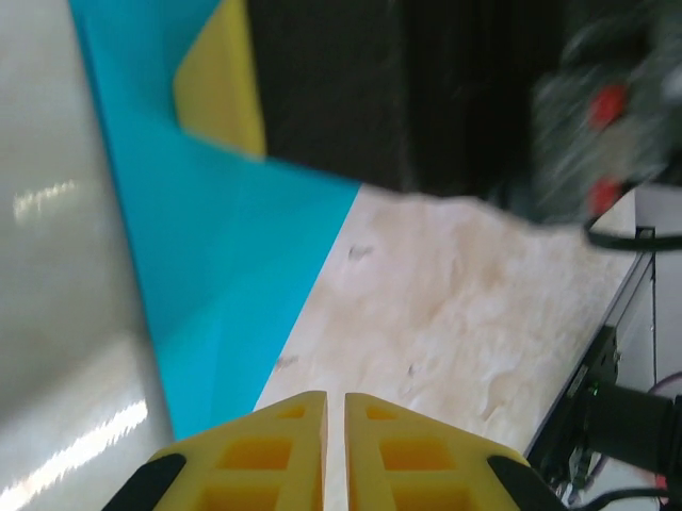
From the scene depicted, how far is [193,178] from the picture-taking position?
4.78 inches

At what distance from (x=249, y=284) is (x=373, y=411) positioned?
7.1 centimetres

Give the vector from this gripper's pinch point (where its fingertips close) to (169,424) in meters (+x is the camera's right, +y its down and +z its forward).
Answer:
(-0.049, 0.015, 0.030)

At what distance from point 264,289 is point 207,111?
0.063 m

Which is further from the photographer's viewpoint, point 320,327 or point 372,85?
point 320,327

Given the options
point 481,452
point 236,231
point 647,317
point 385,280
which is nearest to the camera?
point 481,452

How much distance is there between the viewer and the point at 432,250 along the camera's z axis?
0.207 m

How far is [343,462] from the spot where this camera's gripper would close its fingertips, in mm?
98

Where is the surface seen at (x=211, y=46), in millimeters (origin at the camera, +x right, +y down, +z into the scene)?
(-26, -45, 89)

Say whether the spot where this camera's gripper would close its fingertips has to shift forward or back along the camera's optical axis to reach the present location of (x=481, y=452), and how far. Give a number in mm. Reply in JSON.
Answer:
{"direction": "back", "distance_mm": 29}

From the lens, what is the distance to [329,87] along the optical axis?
0.081 metres

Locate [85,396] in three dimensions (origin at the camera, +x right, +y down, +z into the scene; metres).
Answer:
(-0.064, 0.036, 0.107)

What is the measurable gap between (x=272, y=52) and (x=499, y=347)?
24.1 centimetres

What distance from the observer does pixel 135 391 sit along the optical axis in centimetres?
11.6

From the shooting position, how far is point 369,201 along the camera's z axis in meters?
0.174

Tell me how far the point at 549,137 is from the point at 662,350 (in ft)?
2.389

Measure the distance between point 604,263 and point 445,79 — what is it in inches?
16.59

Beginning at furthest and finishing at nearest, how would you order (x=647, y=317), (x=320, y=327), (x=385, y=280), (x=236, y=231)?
(x=647, y=317) > (x=385, y=280) > (x=320, y=327) > (x=236, y=231)

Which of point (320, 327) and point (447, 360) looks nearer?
point (320, 327)

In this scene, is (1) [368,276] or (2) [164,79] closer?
(2) [164,79]

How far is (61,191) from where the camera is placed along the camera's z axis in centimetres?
10.0

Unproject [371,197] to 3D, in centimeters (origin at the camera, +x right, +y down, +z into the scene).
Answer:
(1.5, -2.6, 17.5)

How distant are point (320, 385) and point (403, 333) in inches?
2.07

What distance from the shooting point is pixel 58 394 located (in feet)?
0.338

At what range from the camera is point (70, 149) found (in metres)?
0.101

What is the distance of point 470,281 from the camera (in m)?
0.236

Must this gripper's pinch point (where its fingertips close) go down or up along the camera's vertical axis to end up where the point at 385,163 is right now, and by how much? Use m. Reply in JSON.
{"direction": "up", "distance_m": 0.054}
